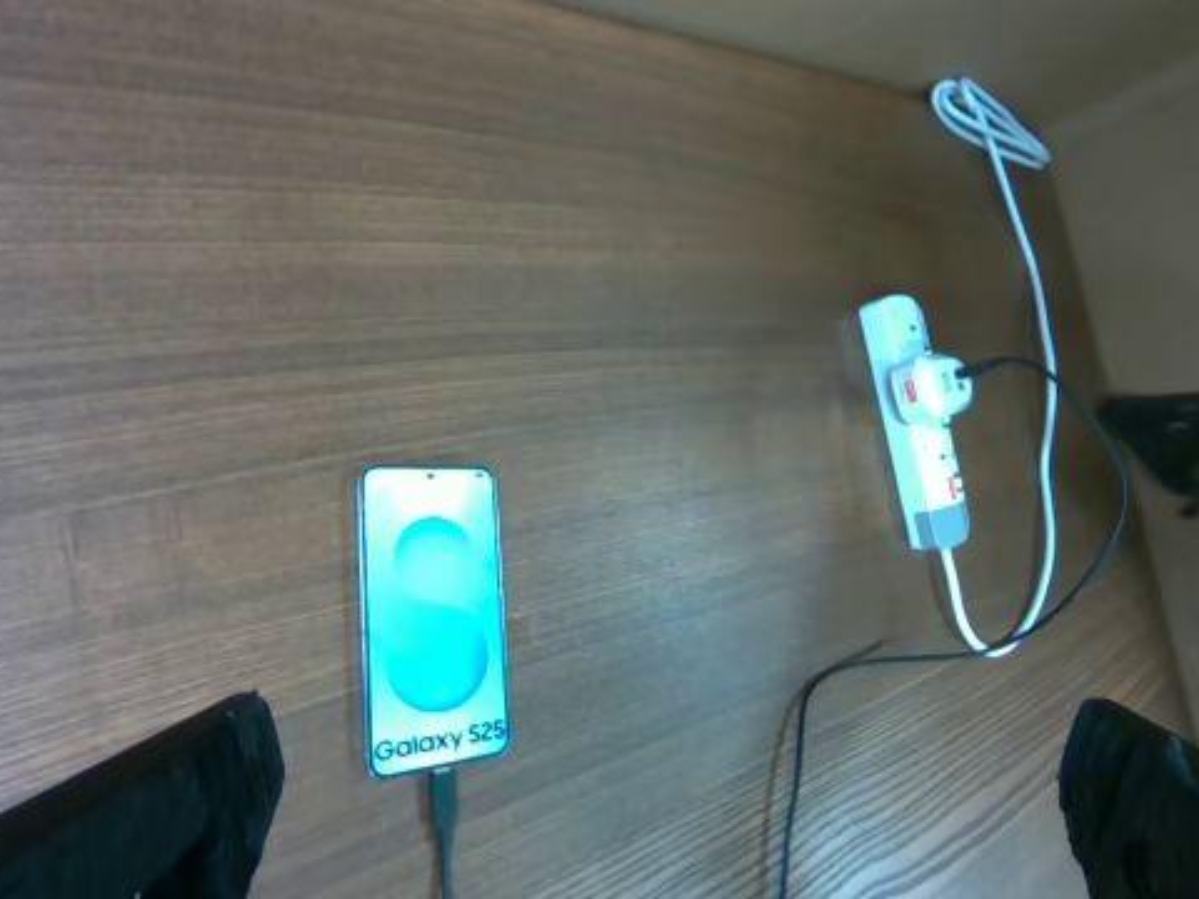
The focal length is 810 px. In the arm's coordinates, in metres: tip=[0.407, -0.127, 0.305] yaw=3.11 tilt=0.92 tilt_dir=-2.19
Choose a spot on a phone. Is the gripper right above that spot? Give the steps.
Phone: at (435, 653)
Going straight down, the gripper lands at: (238, 687)
Gap right in the image ≈ 0.084 m
Gap up in the image ≈ 0.017 m
Image right, in the arm's axes = (cos(yaw), sin(yaw)) = (cos(3.11), sin(3.11)) = (-1.000, 0.032)
Image up, in the arm's axes = (-sin(yaw), cos(yaw)) = (-0.032, -1.000)
Move = gap right · image right + gap up · image up = 0.084 · (-1.000, 0.032) + 0.017 · (-0.032, -1.000) = (-0.085, -0.014) m
Goal = tip + move = (0.407, -0.127) + (-0.085, -0.014) = (0.322, -0.141) m
Length of the move = √((-0.085)² + (-0.014)²) = 0.086 m
Lined up (within 0.02 m)? 0.086 ≥ 0.02, so no
